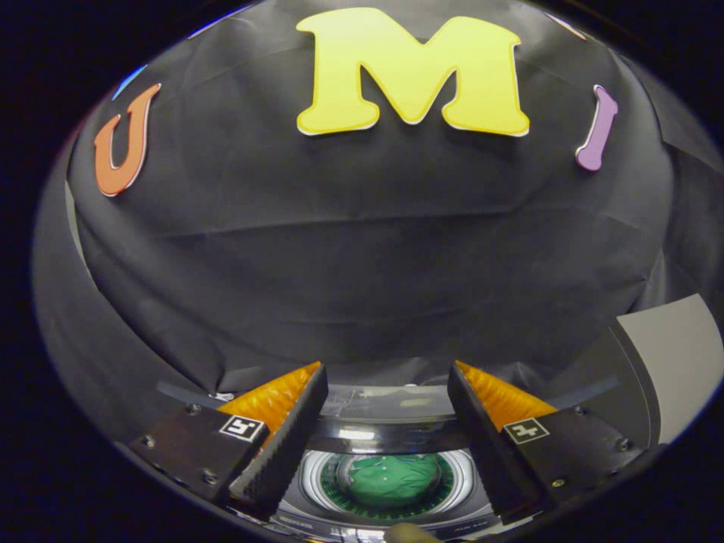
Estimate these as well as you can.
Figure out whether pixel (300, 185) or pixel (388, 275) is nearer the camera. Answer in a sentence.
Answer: Checking pixel (388, 275) against pixel (300, 185), the one with less depth is pixel (300, 185).
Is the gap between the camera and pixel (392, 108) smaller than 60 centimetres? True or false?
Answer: true
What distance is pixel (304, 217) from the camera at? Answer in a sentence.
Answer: The depth of pixel (304, 217) is 40.3 centimetres.
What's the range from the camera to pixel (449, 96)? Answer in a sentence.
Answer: From the lens, pixel (449, 96) is about 24.7 centimetres away.
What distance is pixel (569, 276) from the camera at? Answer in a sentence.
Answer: Pixel (569, 276) has a depth from the camera of 49.3 centimetres.
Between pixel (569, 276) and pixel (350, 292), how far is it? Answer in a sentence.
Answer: A string stretched from pixel (350, 292) to pixel (569, 276) would measure 59.8 centimetres.
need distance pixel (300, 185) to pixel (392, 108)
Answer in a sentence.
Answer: The straight-line distance between pixel (300, 185) and pixel (392, 108) is 19.9 centimetres.
